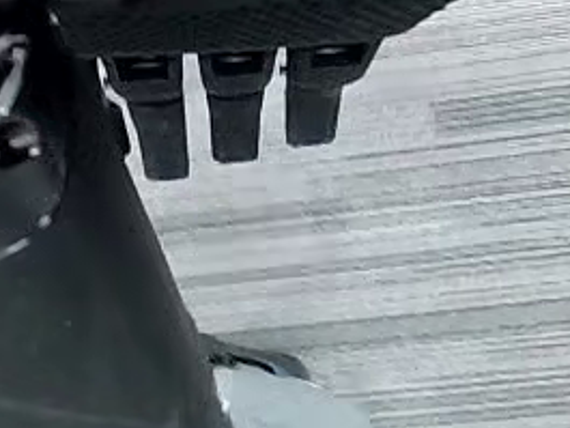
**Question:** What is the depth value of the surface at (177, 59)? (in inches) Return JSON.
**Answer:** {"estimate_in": 4.4}

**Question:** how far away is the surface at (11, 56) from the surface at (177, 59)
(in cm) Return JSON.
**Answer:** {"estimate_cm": 5.0}

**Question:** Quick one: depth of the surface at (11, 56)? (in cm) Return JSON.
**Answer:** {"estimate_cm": 6.3}

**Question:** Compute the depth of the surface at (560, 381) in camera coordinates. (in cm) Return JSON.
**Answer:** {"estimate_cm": 65.4}

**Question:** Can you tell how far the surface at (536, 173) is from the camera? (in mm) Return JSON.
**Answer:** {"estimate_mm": 643}

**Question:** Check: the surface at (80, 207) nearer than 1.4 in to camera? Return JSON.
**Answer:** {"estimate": false}

